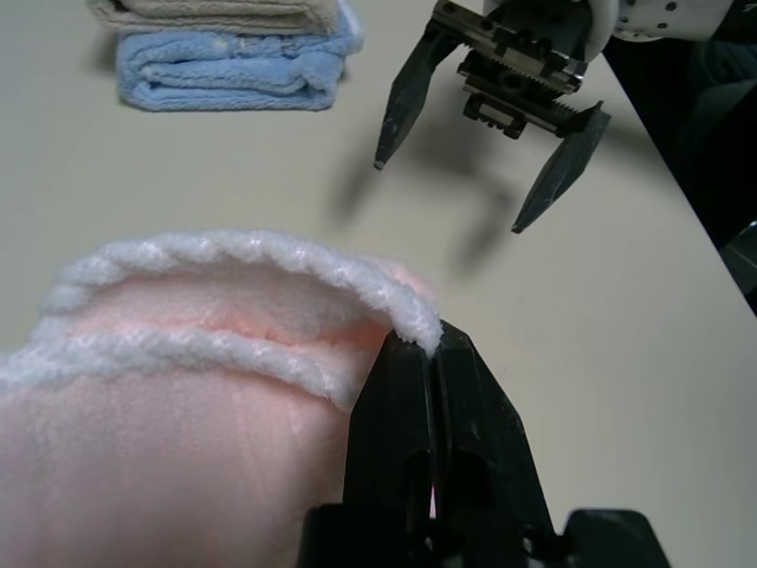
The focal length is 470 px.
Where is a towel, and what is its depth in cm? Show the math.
Pixel: (232, 20)
Edge pixels: (97, 17), (337, 17)
Apparent span = 337 - 97 = 240 px
Real span: about 16.4 cm
Distance = focal length * real span / apparent span = 470 * 16.4 / 240 = 32.1 cm
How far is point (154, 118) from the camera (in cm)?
31.5
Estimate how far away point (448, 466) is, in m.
0.074
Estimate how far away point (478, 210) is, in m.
0.294
